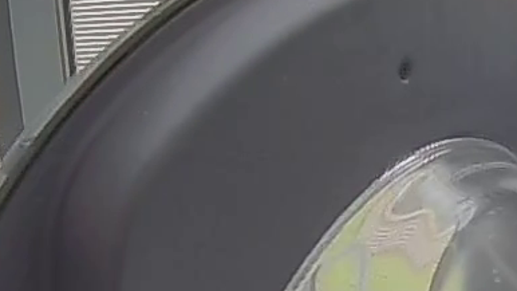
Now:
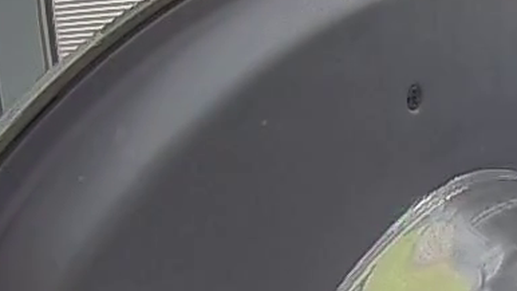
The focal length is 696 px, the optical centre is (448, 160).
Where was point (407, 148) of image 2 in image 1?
[397, 110]
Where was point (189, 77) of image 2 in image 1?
[226, 46]
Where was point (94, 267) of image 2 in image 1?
[151, 187]
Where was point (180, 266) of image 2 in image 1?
[214, 193]
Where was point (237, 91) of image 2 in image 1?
[263, 59]
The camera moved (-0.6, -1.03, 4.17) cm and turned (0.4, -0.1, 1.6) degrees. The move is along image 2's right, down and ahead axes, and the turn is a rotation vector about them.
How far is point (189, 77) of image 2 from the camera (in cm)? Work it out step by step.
Match in image 1: (226, 46)
Lens distortion: too large to triangulate
Depth: about 14.7 cm
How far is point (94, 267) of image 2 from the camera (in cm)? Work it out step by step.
Match in image 1: (151, 187)
Lens distortion: too large to triangulate
Depth: about 12.2 cm
